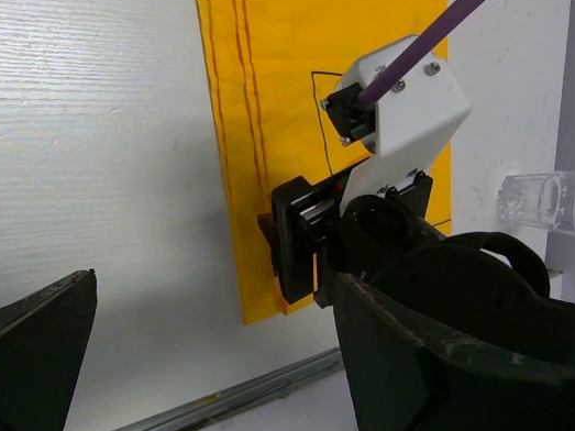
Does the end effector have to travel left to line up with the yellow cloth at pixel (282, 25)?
No
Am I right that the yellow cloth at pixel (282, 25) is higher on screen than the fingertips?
Yes
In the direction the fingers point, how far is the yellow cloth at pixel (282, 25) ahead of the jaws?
262 mm
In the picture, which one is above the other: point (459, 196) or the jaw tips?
Point (459, 196)
